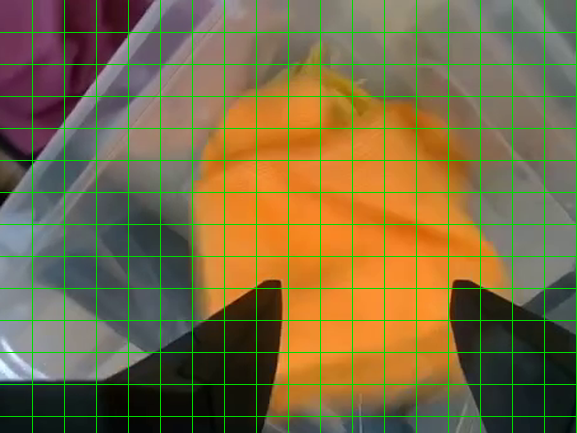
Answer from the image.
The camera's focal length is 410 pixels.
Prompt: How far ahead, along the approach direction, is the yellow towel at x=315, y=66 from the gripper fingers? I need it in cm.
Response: 16.3 cm more.

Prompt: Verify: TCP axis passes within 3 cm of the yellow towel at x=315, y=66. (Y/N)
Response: N

